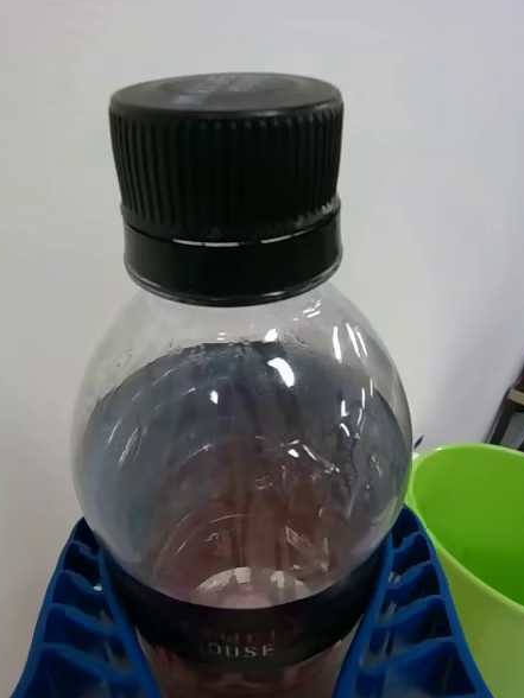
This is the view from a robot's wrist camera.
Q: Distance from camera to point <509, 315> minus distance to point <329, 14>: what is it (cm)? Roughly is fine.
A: ~61cm.
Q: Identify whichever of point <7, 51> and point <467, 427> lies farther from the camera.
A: Point <467, 427>.
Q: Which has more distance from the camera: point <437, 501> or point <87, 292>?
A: Point <437, 501>.
